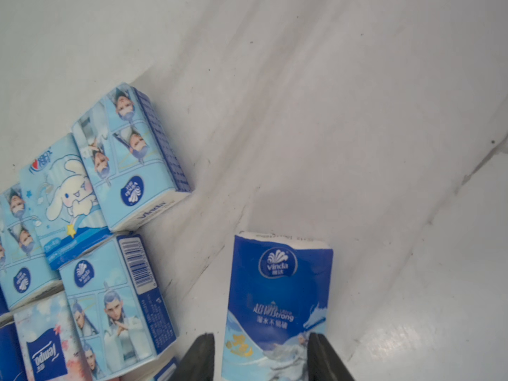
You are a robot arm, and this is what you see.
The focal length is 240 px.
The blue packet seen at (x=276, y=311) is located 1.6 centimetres from the end effector's fingertips.
